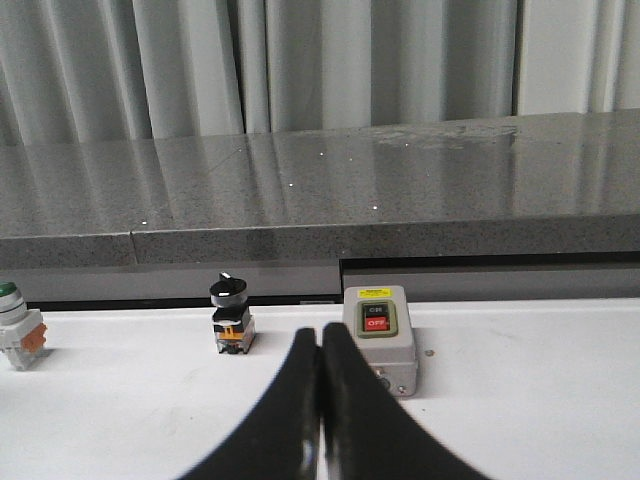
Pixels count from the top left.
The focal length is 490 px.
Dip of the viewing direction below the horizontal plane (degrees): 22
